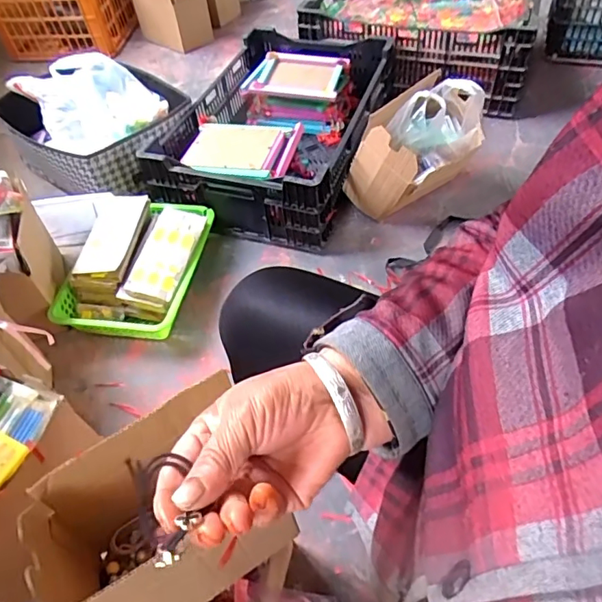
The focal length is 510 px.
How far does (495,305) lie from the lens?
0.860 feet

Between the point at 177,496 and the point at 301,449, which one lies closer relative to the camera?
the point at 177,496

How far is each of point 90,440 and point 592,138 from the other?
67.7 cm

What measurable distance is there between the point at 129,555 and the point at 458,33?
1286 mm

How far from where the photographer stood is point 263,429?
10.81 inches

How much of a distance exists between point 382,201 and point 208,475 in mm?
872

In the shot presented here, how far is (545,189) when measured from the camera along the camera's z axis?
0.728ft

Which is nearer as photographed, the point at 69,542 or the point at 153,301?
the point at 69,542

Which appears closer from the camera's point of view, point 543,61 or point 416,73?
point 416,73

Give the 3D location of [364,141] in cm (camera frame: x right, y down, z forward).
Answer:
(12.6, -31.5, 98.1)

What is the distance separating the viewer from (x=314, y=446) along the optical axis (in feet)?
0.95

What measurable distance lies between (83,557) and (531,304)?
483 millimetres

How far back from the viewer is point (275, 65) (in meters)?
1.29

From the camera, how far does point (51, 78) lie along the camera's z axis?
1224mm

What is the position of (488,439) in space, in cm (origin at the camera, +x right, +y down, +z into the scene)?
(8.2, 6.0, 22.3)

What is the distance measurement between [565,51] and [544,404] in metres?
1.63

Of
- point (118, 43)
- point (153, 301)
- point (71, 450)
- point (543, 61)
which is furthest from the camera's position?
point (118, 43)

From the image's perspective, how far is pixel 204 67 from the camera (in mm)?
1693

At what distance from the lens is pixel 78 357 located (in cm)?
98.4

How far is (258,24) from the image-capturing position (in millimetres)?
1927

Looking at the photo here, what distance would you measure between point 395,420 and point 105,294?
78.9 cm

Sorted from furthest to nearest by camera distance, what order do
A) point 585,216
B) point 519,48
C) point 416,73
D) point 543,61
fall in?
point 543,61 > point 416,73 > point 519,48 > point 585,216

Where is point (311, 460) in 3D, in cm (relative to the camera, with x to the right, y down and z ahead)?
(0.6, 8.9, 29.0)
